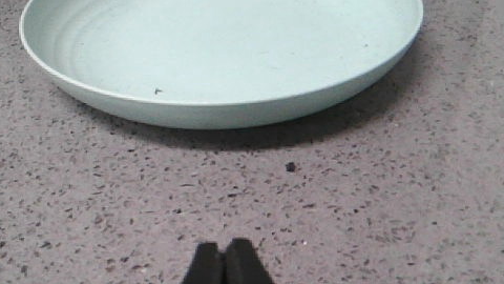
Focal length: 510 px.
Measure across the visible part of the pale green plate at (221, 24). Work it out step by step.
Physical size ≈ 18.1 cm
Edges: (19, 32), (418, 32)
Apparent size = 418 - 19 = 399 px
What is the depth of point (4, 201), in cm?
19.2
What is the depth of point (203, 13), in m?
0.31
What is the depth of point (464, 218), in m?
0.18
